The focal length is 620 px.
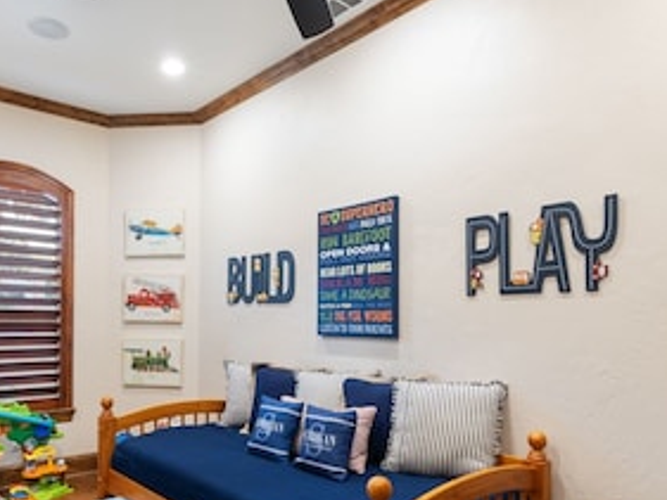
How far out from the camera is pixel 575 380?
97.1 inches

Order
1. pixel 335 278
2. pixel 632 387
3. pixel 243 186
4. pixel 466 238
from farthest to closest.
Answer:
1. pixel 243 186
2. pixel 335 278
3. pixel 466 238
4. pixel 632 387

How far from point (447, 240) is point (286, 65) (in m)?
1.62

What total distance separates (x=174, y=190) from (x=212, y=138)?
48cm

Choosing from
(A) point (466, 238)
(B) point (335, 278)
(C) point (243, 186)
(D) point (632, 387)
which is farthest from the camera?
(C) point (243, 186)

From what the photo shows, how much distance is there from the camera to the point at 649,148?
94.2 inches

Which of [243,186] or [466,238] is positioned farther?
[243,186]

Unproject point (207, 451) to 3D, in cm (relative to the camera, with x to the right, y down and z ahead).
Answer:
(-63, 100, 292)

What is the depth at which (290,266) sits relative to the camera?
374 centimetres

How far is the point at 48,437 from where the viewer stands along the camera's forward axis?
12.2ft

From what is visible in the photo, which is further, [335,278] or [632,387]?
[335,278]

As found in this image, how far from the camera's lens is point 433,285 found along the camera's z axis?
299 cm

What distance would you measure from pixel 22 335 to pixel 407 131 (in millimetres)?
2854

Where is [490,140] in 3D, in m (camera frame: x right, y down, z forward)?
(0.65, -0.46, 2.83)

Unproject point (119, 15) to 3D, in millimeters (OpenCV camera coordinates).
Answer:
(-1119, -1199, 3210)

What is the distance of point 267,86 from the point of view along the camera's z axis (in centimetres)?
402

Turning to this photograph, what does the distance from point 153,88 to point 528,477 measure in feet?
10.7

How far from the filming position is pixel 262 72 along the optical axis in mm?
3993

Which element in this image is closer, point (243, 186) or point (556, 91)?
point (556, 91)

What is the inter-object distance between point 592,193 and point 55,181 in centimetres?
343

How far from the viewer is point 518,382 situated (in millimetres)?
2635

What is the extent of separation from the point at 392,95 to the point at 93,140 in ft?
7.92

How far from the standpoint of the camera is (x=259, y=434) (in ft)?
9.60
